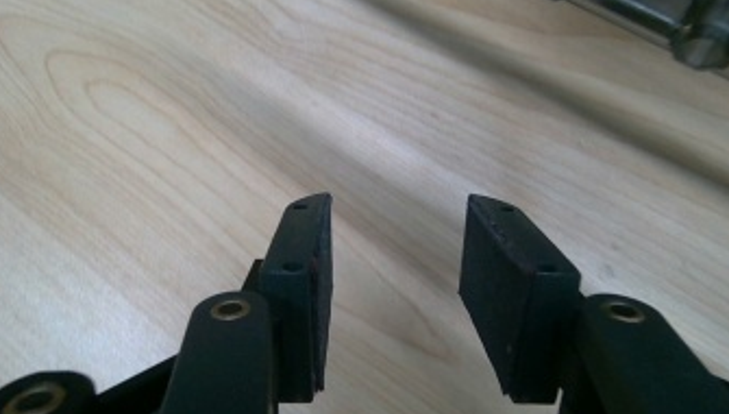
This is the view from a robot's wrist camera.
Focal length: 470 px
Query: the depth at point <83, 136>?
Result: about 159 millimeters
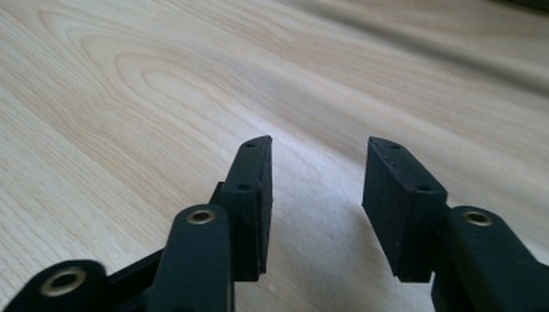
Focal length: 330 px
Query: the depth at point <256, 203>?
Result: about 72 millimeters
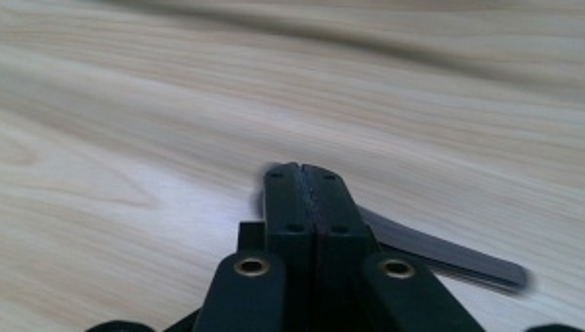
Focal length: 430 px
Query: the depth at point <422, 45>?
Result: about 174 millimeters
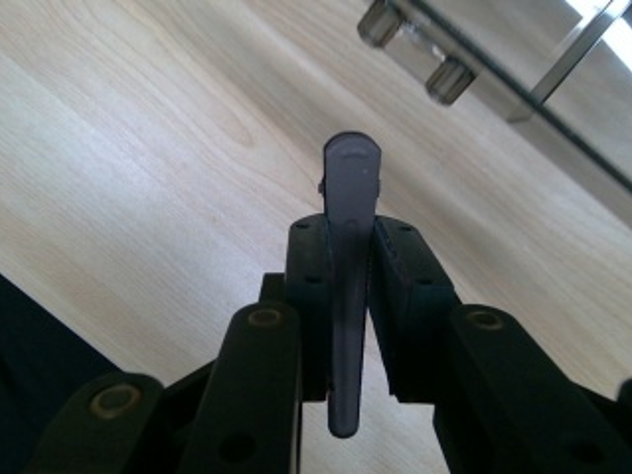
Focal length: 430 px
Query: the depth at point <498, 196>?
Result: about 202 millimeters
